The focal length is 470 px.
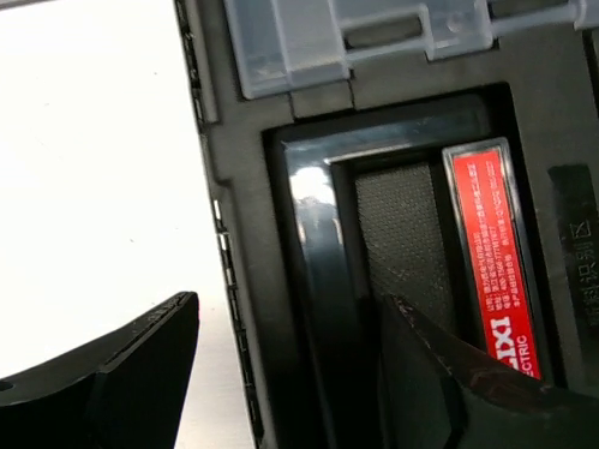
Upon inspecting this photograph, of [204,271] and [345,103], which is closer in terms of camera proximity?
[345,103]

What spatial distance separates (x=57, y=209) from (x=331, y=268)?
310 millimetres

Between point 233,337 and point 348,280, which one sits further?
point 233,337

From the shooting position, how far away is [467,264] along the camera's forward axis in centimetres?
14.4

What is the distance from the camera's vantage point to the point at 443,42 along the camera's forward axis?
0.484ft

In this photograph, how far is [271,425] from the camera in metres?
0.146

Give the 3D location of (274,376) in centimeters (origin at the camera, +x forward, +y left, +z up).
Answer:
(14.7, 0.8, -4.8)

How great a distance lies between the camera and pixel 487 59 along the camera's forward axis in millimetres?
146

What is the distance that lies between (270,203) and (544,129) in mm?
87

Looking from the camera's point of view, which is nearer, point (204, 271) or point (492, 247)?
point (492, 247)

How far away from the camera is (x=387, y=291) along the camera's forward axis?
0.152m

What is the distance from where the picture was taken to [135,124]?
375 mm

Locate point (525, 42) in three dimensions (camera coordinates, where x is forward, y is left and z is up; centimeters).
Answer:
(14.5, -6.9, 5.5)

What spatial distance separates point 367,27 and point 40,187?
0.327 meters

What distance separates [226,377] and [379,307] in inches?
9.49

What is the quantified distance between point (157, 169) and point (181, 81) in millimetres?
72

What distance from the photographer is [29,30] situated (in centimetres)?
39.2

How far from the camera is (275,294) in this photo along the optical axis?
149 millimetres

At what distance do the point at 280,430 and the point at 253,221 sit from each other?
0.067 metres

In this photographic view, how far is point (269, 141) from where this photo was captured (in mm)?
152

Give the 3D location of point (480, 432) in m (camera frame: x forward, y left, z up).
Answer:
(0.061, -0.024, -0.028)
